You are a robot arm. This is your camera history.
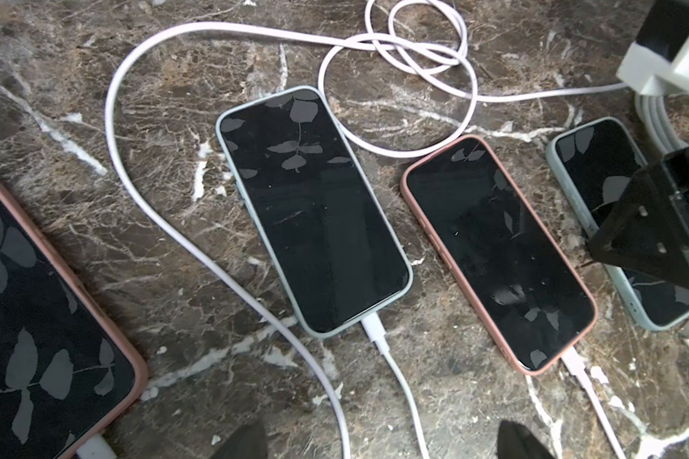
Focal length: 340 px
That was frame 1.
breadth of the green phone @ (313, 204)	7.4 cm
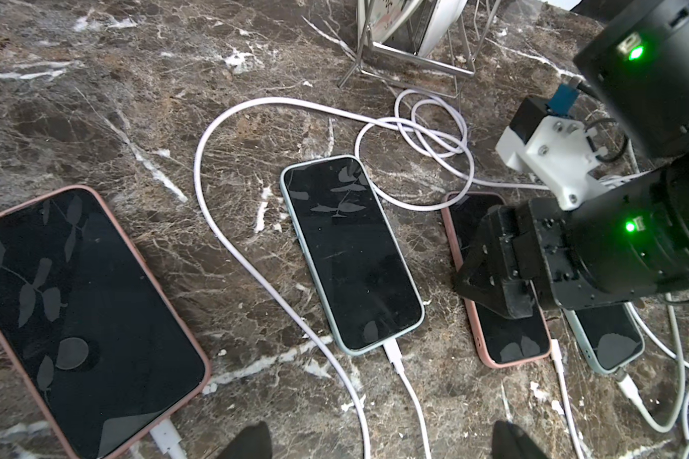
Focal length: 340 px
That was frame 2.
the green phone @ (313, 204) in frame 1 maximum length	14.9 cm
